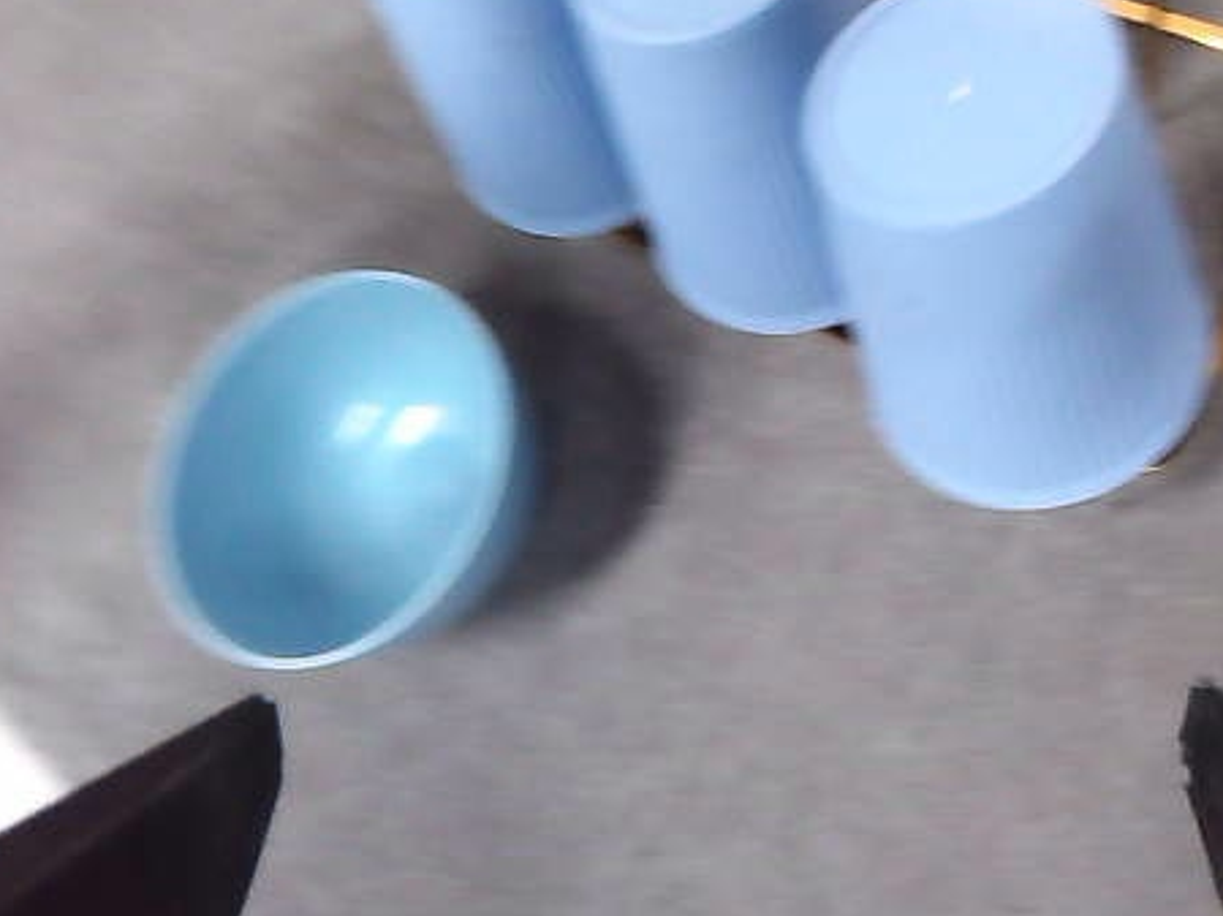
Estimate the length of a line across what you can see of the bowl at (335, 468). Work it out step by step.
True size ≈ 12.0 cm
Opposite edges: (152, 529), (523, 405)
Apparent size = √((523 − 152)² + (529 − 405)²) = 391 px
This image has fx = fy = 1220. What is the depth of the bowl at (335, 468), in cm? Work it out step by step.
Distance from the camera = focal length × true size ÷ apparent size = 1220 × 12.0 ÷ 391 = 37.4 cm
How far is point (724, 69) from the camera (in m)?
0.248
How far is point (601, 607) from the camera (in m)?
0.376
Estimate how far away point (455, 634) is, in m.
0.392
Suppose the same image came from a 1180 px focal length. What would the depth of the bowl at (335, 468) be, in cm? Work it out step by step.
Distance from the camera = focal length × true size ÷ apparent size = 1180 × 12.0 ÷ 391 = 36.2 cm
